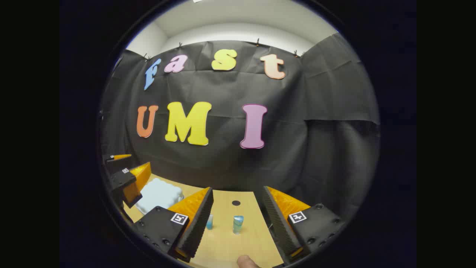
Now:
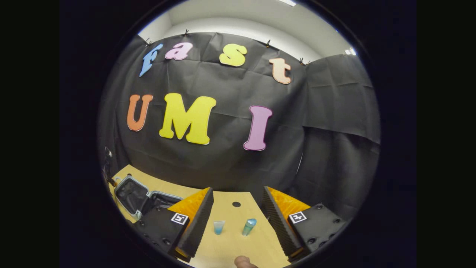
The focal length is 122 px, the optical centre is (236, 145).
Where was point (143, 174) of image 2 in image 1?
[153, 175]
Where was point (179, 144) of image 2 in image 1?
[182, 146]
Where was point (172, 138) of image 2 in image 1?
[176, 141]
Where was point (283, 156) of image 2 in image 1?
[285, 153]
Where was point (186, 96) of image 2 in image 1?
[185, 104]
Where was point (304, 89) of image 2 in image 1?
[301, 82]
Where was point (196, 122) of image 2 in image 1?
[195, 125]
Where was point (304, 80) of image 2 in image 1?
[300, 72]
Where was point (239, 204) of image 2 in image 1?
[239, 203]
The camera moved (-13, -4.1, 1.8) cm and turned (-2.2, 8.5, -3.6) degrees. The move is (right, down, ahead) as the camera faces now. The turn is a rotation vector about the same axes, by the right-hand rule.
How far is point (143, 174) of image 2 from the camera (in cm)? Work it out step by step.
In image 1: (153, 175)
Lens distortion: too large to triangulate
Estimated depth ~ 74.0 cm
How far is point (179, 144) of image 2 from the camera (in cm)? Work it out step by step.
In image 1: (182, 146)
Lens distortion: small
With the camera's turn undone = (182, 146) rotated by (2.2, -8.5, 3.6) degrees = (159, 137)
Disparity in x = 159 - 179 = -20 px
Pixels from centre = 159 - 236 = -77 px
Depth = (focal length * move right - pixels from centre * move ahead) / disparity = (122 * (-13) - (-77) * 1.8) / (-20) = (-1586 - (-138.6)) / (-20) = -1447.4 / (-20) = 72.4 cm
